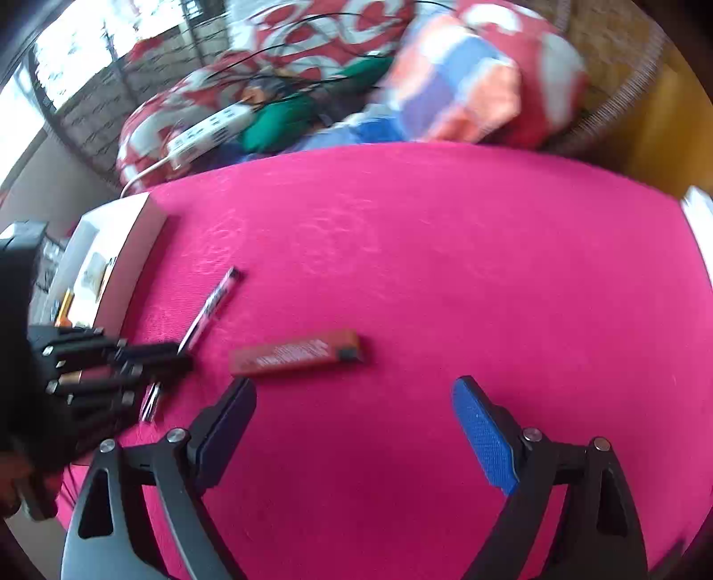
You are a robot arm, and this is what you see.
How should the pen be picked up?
Grip it gently around the middle
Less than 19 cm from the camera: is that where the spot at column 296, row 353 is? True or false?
true
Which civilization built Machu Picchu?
The Inca built Machu Picchu in the 15th century.
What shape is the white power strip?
Long and rectangular
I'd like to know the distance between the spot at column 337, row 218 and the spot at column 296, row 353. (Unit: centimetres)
10
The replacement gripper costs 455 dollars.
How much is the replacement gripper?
455 dollars
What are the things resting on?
They are on a table covered with a bright pink cloth.
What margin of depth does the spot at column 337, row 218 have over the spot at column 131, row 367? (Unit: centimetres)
6
